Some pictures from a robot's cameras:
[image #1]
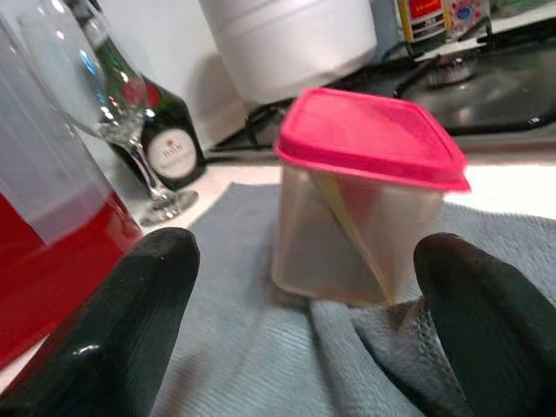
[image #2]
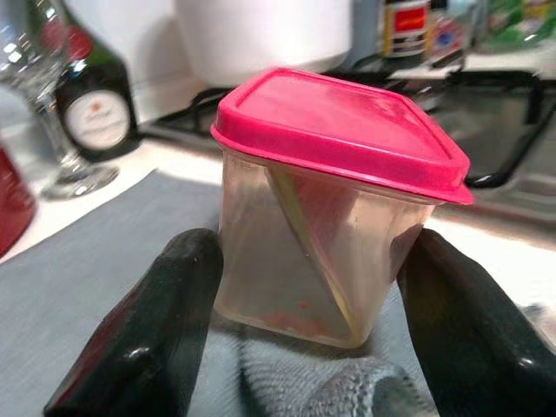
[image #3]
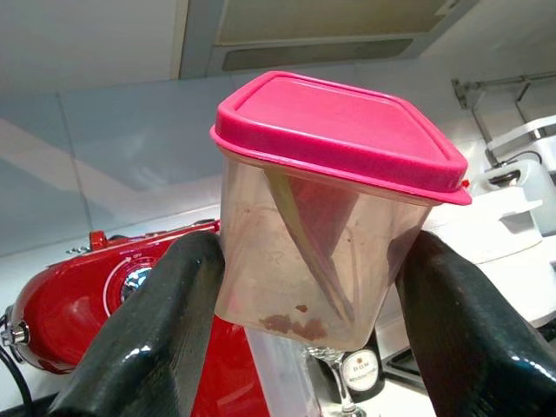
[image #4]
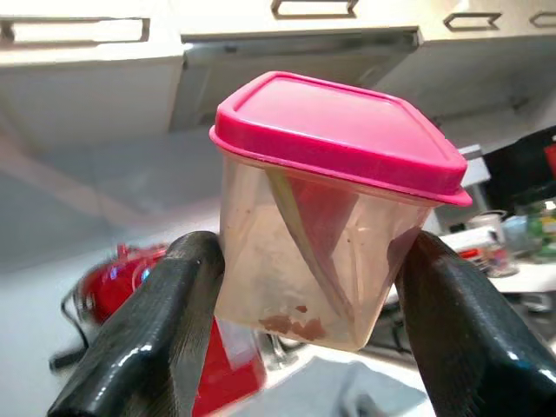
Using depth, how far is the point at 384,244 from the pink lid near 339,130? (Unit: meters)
A straight line from the point at 384,244 to the pink lid near 339,130 would be 0.030 metres long.
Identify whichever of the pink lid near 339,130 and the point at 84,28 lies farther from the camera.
Of the two, the pink lid near 339,130 and the point at 84,28, the farther is the point at 84,28.
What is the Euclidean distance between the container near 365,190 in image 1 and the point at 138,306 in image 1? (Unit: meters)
The direct distance between the container near 365,190 in image 1 and the point at 138,306 in image 1 works out to 0.074 metres.
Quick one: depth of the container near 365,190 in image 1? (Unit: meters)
From the lens, the container near 365,190 in image 1 is about 0.110 metres away.
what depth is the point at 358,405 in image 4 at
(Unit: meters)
The scene depth at the point at 358,405 in image 4 is 0.421 metres.
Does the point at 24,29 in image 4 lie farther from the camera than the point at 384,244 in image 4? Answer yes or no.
yes
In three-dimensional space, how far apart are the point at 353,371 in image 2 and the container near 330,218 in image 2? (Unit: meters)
The direct distance between the point at 353,371 in image 2 and the container near 330,218 in image 2 works out to 0.043 metres.
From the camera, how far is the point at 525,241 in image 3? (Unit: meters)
Measured from the camera, the point at 525,241 in image 3 is 0.449 metres away.
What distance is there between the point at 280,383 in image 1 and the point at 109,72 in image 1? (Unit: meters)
The point at 280,383 in image 1 and the point at 109,72 in image 1 are 0.344 metres apart.
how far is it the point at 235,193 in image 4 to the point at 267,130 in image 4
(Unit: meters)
The actual distance between the point at 235,193 in image 4 and the point at 267,130 in image 4 is close to 0.019 metres.
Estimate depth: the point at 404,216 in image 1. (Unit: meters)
The range from the camera to the point at 404,216 in image 1 is 0.113 metres.
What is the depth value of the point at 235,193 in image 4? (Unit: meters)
The camera is separated from the point at 235,193 in image 4 by 0.085 metres.
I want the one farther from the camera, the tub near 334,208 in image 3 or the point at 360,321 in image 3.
Seen from the camera, of the tub near 334,208 in image 3 and the point at 360,321 in image 3 the further one is the point at 360,321 in image 3.
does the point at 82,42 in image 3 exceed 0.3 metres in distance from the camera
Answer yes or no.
yes
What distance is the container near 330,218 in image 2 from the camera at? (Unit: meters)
The distance between the lens and the container near 330,218 in image 2 is 0.090 metres.
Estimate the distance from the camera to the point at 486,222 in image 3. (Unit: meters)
The distance between the camera and the point at 486,222 in image 3 comes out to 0.445 metres.
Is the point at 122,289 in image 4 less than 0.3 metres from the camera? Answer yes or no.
no
